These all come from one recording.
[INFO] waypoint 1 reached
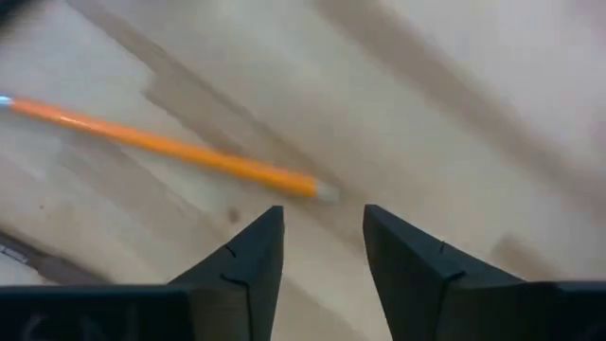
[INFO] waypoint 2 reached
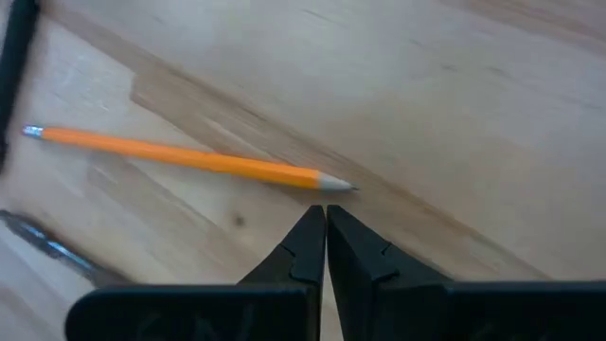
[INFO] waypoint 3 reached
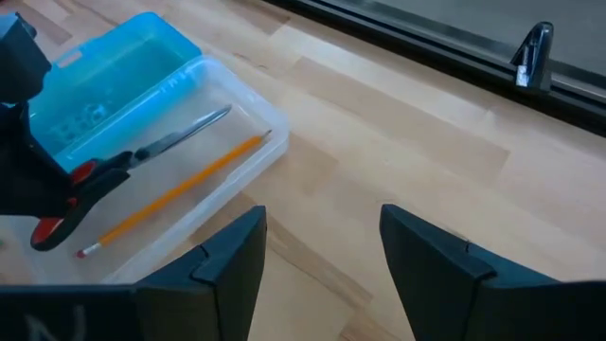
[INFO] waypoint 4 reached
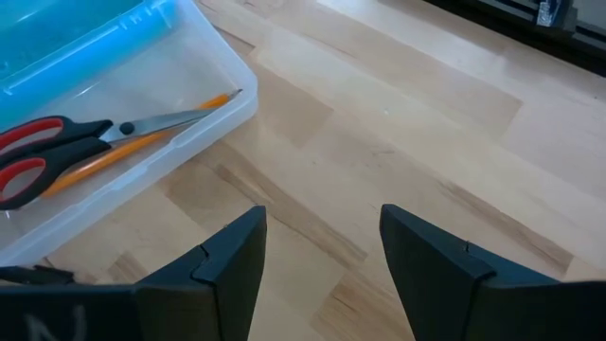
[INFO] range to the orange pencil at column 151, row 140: 24.2 cm
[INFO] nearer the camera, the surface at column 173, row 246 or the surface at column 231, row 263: The surface at column 231, row 263
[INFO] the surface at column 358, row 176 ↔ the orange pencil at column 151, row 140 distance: 16.2 cm
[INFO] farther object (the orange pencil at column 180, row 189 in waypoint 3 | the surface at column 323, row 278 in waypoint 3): The orange pencil at column 180, row 189 in waypoint 3
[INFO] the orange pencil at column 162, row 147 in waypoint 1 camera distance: 15.0 cm
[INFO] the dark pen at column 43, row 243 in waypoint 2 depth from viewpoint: 19.0 cm
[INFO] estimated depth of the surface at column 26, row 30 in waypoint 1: 14.6 cm
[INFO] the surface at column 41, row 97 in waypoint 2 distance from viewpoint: 16.2 cm
